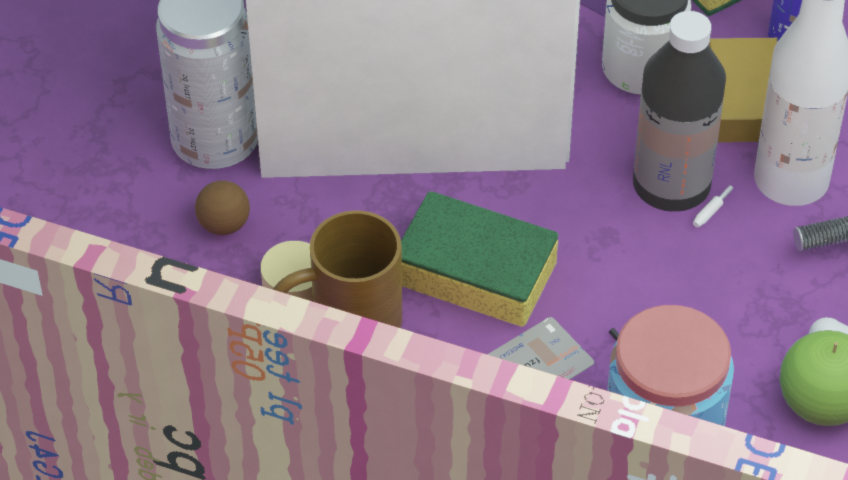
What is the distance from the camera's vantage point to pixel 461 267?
1800 mm

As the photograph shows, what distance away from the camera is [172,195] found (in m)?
1.893

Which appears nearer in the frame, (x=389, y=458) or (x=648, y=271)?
(x=389, y=458)

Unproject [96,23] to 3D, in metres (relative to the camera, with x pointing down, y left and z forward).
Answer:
(-0.182, 0.275, 2.010)

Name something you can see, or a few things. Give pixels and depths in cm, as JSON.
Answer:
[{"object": "plug", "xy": [711, 208], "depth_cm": 187.1}, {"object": "sponge", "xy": [477, 258], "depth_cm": 180.5}]

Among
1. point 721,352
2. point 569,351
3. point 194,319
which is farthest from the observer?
point 569,351

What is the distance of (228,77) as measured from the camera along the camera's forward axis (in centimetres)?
182.7

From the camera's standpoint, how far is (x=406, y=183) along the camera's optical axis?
6.232 ft

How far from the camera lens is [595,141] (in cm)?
192.6

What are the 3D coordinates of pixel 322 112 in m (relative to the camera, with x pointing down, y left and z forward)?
(-0.098, 0.078, 1.846)

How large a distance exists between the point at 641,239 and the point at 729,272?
0.073 m

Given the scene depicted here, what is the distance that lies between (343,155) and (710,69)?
30.2 cm

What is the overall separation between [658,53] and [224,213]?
0.352 metres

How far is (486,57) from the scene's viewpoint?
1804 mm

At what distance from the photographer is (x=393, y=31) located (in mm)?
1778

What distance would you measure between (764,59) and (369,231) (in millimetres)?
381

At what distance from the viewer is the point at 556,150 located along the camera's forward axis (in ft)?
6.203
